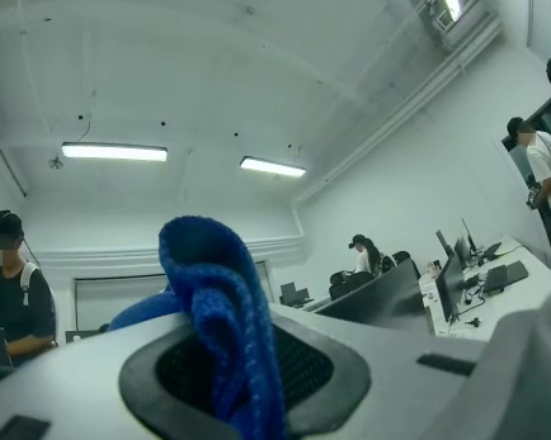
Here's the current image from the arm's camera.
Looking through the camera, pixel x=281, y=282 is about 4.01 metres away.
Between pixel x=84, y=318 and pixel x=378, y=217, the nearer to the camera turns out to be pixel x=84, y=318.
From the lens, pixel x=244, y=197 is about 3.87 metres away.
Pixel x=222, y=208 is more remote from the camera than pixel x=163, y=216 by 0.66 metres.
Looking through the camera, pixel x=282, y=61 is about 1.89 metres away.
The distance separating pixel x=282, y=61 and pixel x=281, y=282 is roughly 3.84 metres.
